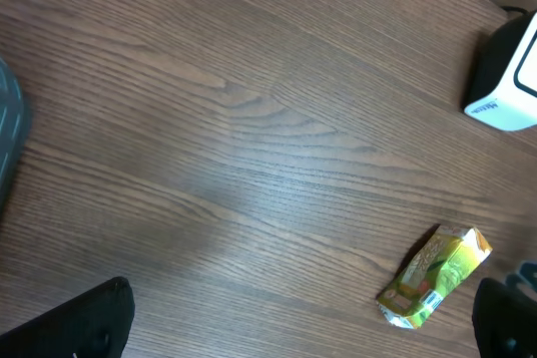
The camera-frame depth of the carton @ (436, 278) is 34.1 cm.
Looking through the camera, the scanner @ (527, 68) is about 36.5 cm away.
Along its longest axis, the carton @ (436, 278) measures 14.0 cm.
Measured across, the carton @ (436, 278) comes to 6.3 cm.
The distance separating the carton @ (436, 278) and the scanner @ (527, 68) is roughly 25.8 cm.
